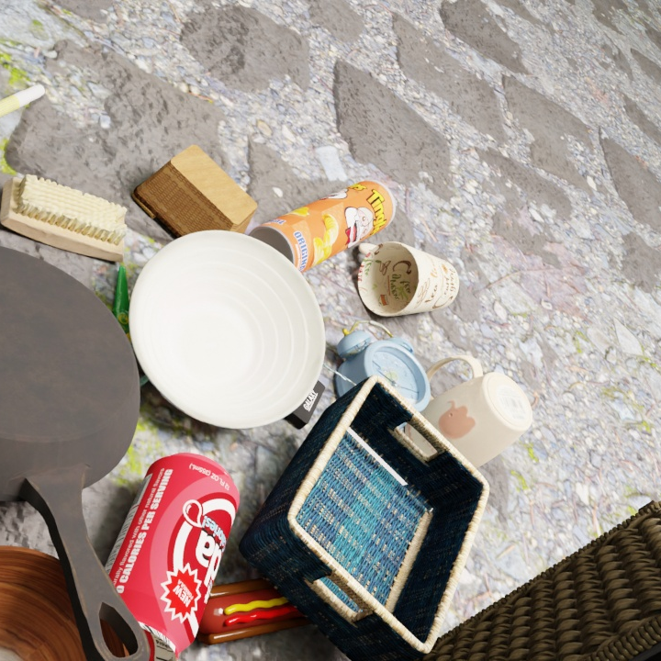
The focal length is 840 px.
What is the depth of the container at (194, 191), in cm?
83.0
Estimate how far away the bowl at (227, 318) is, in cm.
73.5
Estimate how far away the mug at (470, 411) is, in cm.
84.1
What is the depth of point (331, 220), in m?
0.884
